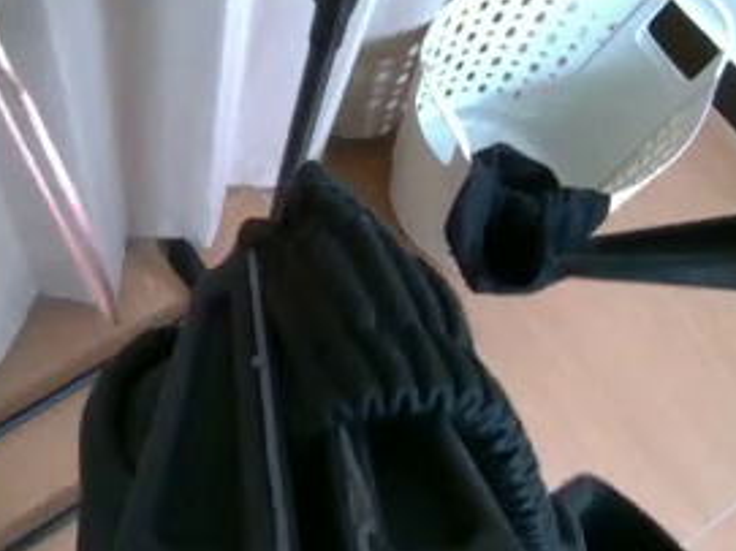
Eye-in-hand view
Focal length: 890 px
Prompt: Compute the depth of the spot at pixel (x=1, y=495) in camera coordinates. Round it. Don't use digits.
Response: four feet

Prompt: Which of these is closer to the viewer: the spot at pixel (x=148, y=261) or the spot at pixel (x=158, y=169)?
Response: the spot at pixel (x=158, y=169)

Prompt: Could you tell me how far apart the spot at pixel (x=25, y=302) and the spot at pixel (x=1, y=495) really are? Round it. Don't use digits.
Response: one foot

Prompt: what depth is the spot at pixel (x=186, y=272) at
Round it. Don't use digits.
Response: four feet

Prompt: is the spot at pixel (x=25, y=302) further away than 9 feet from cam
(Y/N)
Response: N

